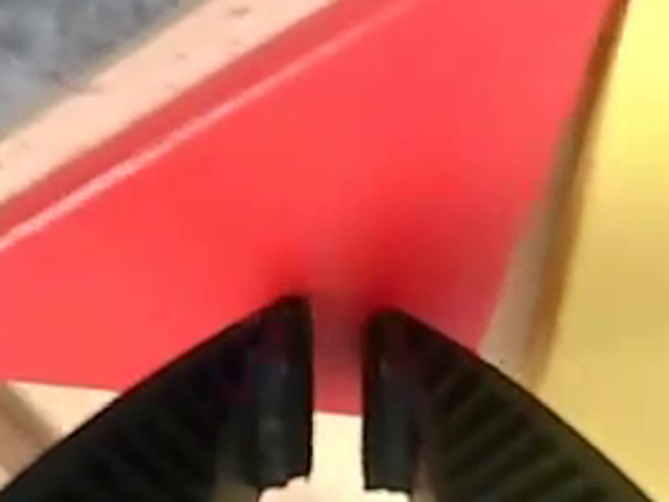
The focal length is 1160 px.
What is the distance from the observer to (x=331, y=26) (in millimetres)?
114

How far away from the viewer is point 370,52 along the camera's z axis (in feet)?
0.371

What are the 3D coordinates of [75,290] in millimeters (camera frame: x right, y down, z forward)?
(-28, 4, 129)

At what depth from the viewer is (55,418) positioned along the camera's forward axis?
14.6 centimetres

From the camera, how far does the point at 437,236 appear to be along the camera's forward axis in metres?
0.125

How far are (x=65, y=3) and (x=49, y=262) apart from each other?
0.028 metres

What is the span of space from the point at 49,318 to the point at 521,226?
53 millimetres

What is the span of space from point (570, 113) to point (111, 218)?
0.050m

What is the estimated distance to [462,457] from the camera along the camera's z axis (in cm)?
10.4

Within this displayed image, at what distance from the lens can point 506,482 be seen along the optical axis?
0.101 meters

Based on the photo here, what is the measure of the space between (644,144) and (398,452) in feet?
0.130

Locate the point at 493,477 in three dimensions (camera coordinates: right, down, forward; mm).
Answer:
(14, 19, 101)

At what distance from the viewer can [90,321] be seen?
13.2 centimetres

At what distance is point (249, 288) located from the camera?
129 mm

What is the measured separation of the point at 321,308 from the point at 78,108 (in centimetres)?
3.4

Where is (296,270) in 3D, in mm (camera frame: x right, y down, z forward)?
(-4, 2, 128)

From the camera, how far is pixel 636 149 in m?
0.118

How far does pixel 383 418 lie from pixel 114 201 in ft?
0.119
